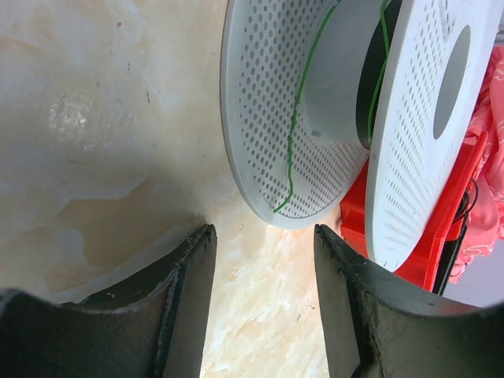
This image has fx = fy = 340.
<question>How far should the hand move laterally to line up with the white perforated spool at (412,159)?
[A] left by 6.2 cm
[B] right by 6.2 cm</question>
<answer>[B]</answer>
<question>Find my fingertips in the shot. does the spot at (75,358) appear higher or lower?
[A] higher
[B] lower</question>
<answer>[B]</answer>
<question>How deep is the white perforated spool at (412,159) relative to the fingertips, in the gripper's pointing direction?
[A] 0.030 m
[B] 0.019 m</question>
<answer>[B]</answer>
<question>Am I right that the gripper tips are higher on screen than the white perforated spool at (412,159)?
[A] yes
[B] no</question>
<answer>[B]</answer>
